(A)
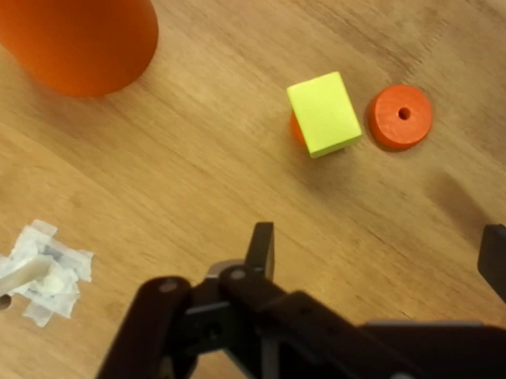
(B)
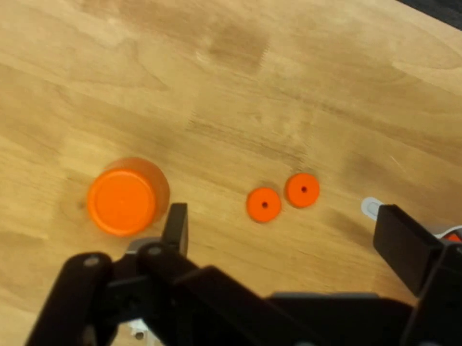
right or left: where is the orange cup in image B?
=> left
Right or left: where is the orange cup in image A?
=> left
